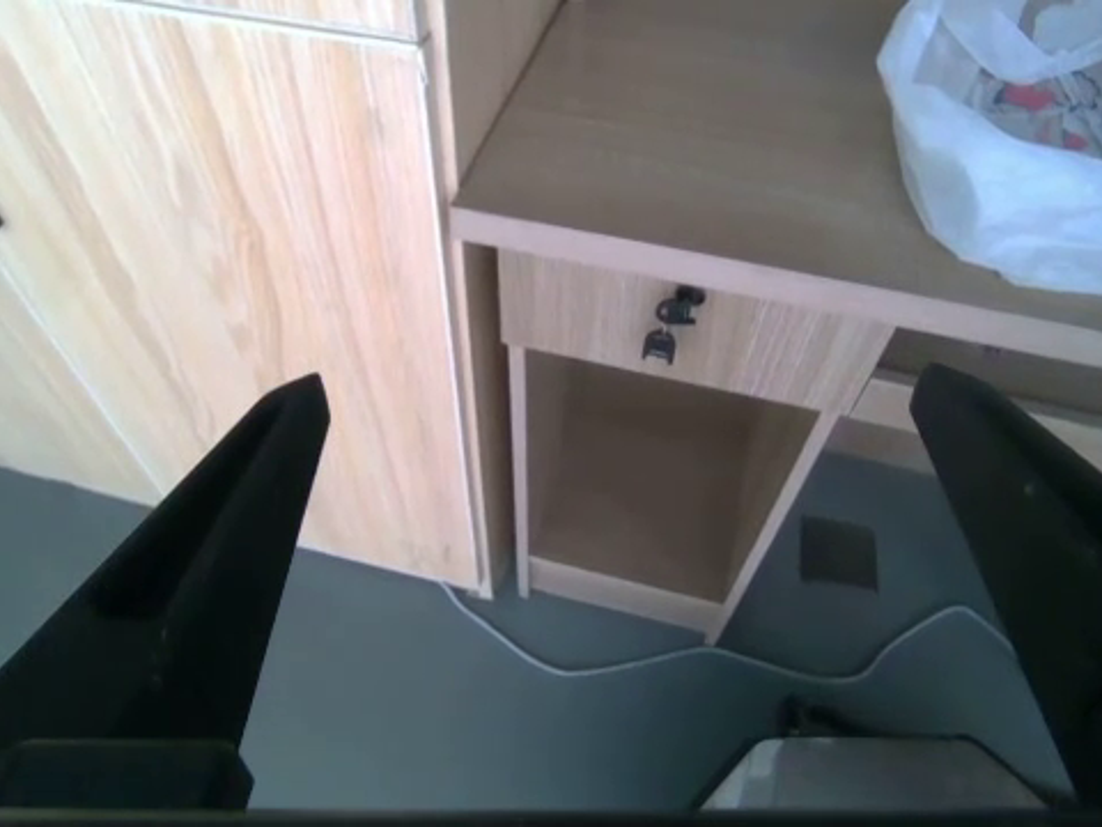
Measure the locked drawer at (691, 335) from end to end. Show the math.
Physical size ≈ 29.3 cm
Edge pixels: (501, 297), (871, 371)
Size in the image = sqrt((871 - 501)^2 + (371 - 297)^2) = 377 px
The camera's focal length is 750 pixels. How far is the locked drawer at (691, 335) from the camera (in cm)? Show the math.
Distance from the camera = focal length * physical size / size in the image = 750 * 29.3 / 377 = 58.3 cm
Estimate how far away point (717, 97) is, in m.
0.63
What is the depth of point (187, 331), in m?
0.72
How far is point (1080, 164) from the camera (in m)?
0.46
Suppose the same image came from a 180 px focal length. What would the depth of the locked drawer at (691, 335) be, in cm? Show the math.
Distance from the camera = focal length * physical size / size in the image = 180 * 29.3 / 377 = 14.0 cm
